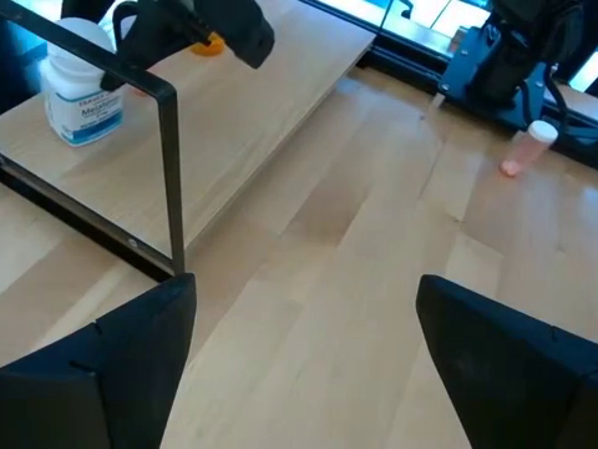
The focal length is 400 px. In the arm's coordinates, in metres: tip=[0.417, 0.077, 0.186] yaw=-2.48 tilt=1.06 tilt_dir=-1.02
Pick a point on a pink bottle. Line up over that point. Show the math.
Pink bottle: pixel (525, 149)
Going straight down, the gripper lands at: (230, 448)
Error right in the picture ≈ 0.291 m
Error up in the picture ≈ 0.284 m
Picture right, in the arm's axes = (cos(yaw), sin(yaw)) = (cos(-2.48), sin(-2.48)) = (-0.789, -0.614)
Picture up, in the arm's axes = (-sin(yaw), cos(yaw)) = (0.614, -0.789)
Move = error right * picture right + error up * picture up = 0.291 * (-0.789, -0.614) + 0.284 * (0.614, -0.789) = (-0.055, -0.403) m
Goal = tip + move = (0.417, 0.077) + (-0.055, -0.403) = (0.362, -0.326) m
Length of the move = sqrt((-0.055)^2 + (-0.403)^2) = 0.407 m
Lined up before the move (within 0.02 m)? 0.407 >= 0.02, so no
